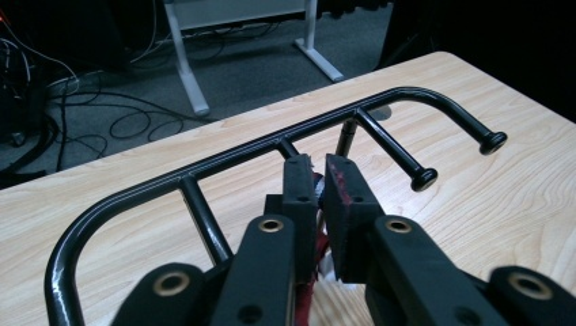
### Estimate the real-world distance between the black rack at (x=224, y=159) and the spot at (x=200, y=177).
12mm

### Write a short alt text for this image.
Black gripper jaws in front of a black metal rack on a light wooden table.

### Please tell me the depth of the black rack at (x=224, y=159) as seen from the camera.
125mm

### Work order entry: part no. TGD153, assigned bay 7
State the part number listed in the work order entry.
The part number listed is TGD153.

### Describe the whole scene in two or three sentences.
A glossy black tubular metal rack with several prongs lies on a light wood-grain table, with the dark jaws of a gripper in the foreground. Something red and white is partly visible between and below the jaws. Behind the table, there are black cables on a grey floor and the pale metal legs of another piece of furniture.

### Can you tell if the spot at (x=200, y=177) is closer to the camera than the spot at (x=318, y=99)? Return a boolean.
True

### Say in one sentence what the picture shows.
The picture shows a black gripper over a wood-grain table on which a shiny black tubular metal frame is resting.

